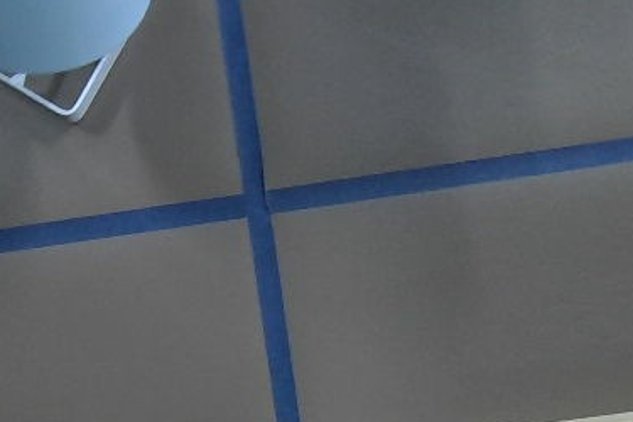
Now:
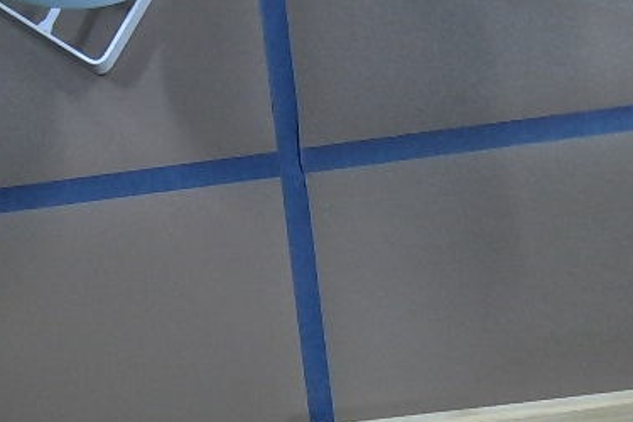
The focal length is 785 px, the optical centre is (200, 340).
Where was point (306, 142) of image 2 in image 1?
[270, 184]
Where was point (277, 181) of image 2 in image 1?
[244, 222]
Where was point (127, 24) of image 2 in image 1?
[96, 77]
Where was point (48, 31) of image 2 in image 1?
[20, 84]
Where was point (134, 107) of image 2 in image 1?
[105, 153]
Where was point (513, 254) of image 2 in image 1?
[473, 288]
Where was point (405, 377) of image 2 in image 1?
[372, 408]
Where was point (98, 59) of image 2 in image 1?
[70, 110]
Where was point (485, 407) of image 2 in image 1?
out of view
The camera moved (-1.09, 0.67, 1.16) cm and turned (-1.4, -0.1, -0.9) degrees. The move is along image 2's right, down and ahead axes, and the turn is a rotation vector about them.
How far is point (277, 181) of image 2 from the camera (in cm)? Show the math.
In image 1: (244, 222)
Lens distortion: small
Without the rotation = (244, 222) rotated by (1.4, 0.1, 0.9) degrees = (248, 203)
Parallax in x = 248 - 277 = -29 px
Pixels from centre = 248 - 200 = 48 px
Depth = (focal length * move right - pixels from centre * move ahead) / parallax = (785 * (-1.09) - 48 * 1.16) / (-29) = (-855.65 - 55.68) / (-29) = -911.33 / (-29) = 31.4 cm
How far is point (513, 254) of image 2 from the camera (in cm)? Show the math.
In image 1: (473, 288)
Lens distortion: small
Without the rotation = (473, 288) rotated by (1.4, 0.1, 0.9) degrees = (476, 273)
Parallax in x = 476 - 513 = -37 px
Pixels from centre = 476 - 200 = 276 px
Depth = (focal length * move right - pixels from centre * move ahead) / parallax = (785 * (-1.09) - 276 * 1.16) / (-37) = (-855.65 - 320.16) / (-37) = -1175.81 / (-37) = 31.8 cm
